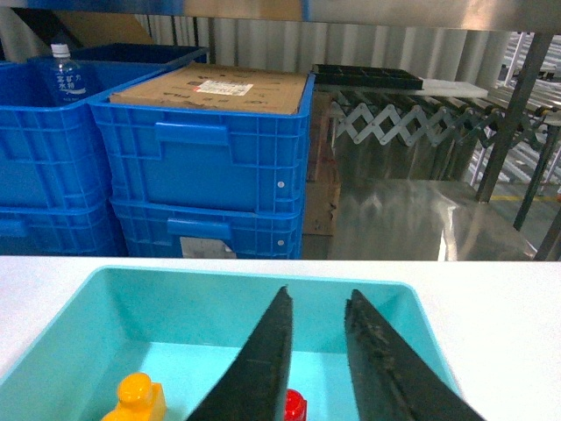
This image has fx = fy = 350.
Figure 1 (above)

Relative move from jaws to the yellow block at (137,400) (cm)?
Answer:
I'd say 12.6 cm left, 18.8 cm down and 8.6 cm forward.
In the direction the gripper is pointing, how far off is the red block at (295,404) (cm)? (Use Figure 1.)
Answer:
The red block at (295,404): 8.0 cm.
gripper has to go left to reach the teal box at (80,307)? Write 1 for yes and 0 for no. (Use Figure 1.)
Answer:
1
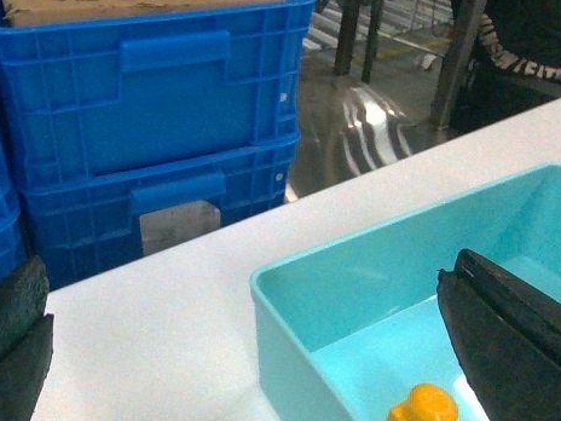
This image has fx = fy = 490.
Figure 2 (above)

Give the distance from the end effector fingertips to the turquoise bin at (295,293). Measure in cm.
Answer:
It measures 24.6 cm.
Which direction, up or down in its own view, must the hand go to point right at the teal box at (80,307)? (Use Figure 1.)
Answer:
It's down.
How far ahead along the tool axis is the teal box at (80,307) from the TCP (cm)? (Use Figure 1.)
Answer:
It's 15.3 cm.
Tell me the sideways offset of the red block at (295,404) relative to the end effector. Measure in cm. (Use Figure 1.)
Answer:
For the red block at (295,404): 0.3 cm left.
